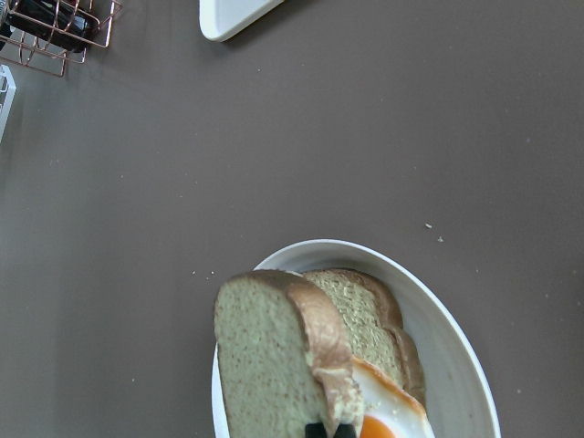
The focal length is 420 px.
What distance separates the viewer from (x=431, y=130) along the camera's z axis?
0.800ft

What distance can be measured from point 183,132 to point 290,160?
0.158 m

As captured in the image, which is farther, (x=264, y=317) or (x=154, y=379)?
(x=154, y=379)

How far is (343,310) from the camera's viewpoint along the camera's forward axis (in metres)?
0.247

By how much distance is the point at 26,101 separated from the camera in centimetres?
84.9

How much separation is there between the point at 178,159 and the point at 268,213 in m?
0.149

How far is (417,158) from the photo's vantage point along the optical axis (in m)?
0.248

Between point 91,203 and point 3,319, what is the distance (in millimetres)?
435

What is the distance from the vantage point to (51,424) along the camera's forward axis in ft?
1.942

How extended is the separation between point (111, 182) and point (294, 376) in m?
0.459

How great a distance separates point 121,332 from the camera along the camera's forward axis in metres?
0.476

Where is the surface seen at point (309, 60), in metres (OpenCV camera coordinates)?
(0.012, -0.117, 0.316)

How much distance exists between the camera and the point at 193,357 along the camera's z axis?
378 mm

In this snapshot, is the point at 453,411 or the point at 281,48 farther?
the point at 281,48

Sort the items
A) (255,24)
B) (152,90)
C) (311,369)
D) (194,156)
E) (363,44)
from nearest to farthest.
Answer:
(311,369) < (363,44) < (255,24) < (194,156) < (152,90)

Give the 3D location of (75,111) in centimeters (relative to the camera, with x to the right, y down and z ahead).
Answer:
(-33.4, -16.2, 64.6)

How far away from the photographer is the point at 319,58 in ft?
1.012

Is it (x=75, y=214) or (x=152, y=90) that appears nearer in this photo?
(x=152, y=90)

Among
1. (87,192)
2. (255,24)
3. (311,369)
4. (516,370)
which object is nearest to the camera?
(311,369)

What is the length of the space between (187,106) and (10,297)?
0.622 metres

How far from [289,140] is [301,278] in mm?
176

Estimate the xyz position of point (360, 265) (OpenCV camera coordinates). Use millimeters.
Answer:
(40, 28, 249)

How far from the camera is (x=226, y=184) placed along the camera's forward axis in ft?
1.214
